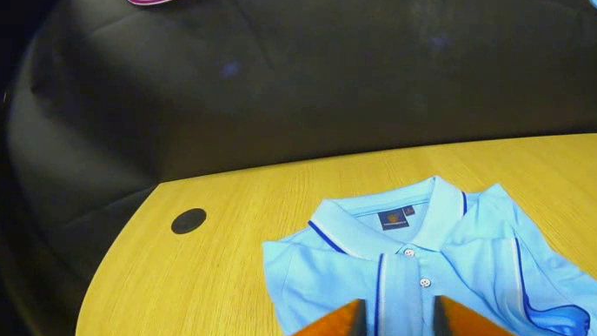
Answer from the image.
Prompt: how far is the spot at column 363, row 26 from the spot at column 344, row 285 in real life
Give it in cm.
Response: 32.6cm

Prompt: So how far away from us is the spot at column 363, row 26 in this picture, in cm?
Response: 30.5cm

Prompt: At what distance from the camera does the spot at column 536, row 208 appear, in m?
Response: 0.204m

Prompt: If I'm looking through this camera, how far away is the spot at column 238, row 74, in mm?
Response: 357mm

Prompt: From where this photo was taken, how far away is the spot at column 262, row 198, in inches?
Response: 13.2in

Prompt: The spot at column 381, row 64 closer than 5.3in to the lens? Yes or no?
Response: no

